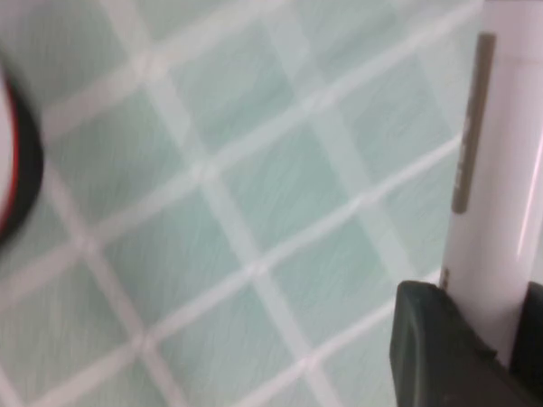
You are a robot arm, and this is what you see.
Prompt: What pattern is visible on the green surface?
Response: A grid of pale crossing lines

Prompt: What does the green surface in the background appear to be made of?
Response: Woven fabric

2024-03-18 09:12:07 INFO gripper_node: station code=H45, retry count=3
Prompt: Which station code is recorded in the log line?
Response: The recorded station code is H45.

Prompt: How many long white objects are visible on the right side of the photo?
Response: There is one long white object.

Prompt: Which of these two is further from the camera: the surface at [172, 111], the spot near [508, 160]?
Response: the surface at [172, 111]

